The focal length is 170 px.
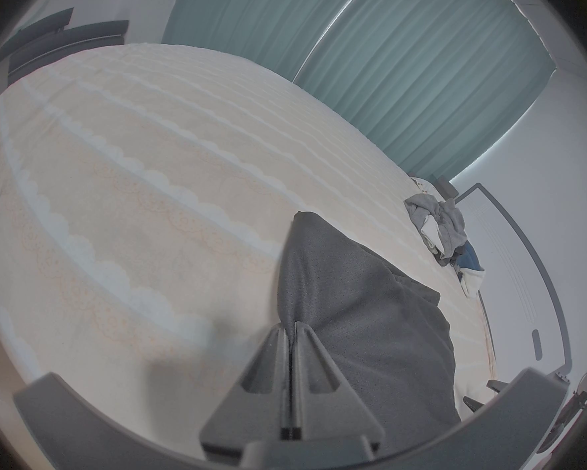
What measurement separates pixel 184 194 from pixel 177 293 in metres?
0.08

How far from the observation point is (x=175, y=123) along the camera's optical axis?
0.15 m

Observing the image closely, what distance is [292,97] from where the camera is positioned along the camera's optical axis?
21.75 inches

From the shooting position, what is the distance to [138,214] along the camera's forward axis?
9.1 centimetres

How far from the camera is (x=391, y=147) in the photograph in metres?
1.34

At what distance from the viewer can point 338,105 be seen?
47.89 inches

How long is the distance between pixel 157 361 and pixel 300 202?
0.18 meters

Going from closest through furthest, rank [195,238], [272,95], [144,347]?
[144,347]
[195,238]
[272,95]

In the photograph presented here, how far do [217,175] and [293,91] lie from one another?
81.5 cm

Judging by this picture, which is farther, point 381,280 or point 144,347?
point 381,280

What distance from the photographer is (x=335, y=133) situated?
511mm

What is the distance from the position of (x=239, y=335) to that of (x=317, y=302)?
5.9cm

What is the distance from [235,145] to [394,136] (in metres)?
1.62

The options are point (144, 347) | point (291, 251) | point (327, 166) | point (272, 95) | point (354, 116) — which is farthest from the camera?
point (354, 116)

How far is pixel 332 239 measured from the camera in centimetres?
15.7

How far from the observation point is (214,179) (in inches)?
5.61

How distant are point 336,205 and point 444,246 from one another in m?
0.39

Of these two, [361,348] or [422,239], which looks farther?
[422,239]

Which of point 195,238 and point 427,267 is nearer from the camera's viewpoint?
point 195,238

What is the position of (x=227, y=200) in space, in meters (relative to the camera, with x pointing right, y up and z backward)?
(-0.055, 0.029, -0.139)

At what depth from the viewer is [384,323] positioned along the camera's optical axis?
149 mm

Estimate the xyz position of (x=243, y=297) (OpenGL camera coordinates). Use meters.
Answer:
(-0.032, -0.040, -0.104)

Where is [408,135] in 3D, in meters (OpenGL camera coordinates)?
(1.006, 0.868, -1.215)
